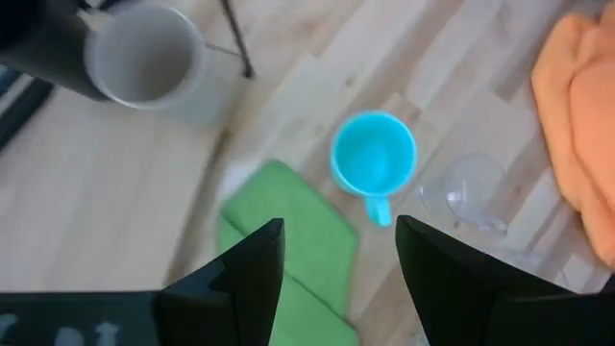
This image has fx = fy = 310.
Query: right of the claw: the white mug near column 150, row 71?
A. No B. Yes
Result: A
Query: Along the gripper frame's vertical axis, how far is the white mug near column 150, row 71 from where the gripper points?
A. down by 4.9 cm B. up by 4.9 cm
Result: B
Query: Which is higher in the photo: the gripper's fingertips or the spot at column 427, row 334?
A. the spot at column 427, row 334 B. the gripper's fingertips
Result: B
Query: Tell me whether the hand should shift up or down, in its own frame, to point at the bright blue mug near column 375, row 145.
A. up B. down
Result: B
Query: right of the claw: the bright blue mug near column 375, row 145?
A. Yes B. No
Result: A
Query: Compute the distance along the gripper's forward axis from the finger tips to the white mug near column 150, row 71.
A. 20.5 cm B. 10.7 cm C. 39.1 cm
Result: A
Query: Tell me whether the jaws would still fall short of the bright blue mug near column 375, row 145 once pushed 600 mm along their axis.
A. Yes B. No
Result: B
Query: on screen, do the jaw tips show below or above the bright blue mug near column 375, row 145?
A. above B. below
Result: B
